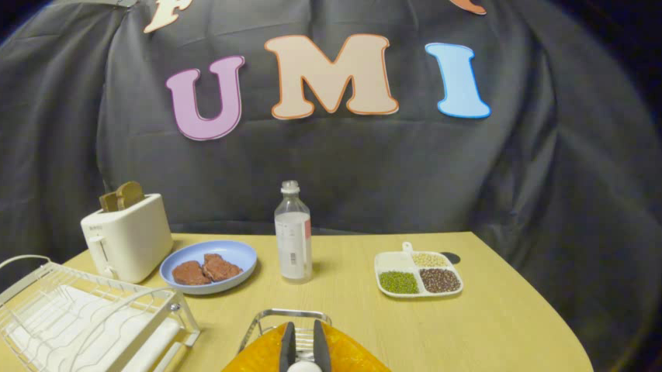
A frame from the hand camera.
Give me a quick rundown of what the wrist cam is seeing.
A light wood table is set up in front of a black cloth backdrop with big cut-out letters on it. On the table are a toaster with bread in it, a plate of what looks like meat, a bottle, a divided dish of small grains or beans and a wire rack. The gripper is at the bottom edge, in front of a small metal rack.
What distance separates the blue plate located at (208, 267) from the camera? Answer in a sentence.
It's roughly 0.424 metres from the lens.
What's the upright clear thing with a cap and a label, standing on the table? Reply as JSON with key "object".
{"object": "bottle"}
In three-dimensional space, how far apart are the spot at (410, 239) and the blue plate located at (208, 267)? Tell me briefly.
Straight line: 0.455 metres.
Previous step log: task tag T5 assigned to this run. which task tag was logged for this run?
T5
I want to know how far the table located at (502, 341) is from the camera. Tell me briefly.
Close to 0.221 metres.
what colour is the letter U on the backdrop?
The letter U is purple.
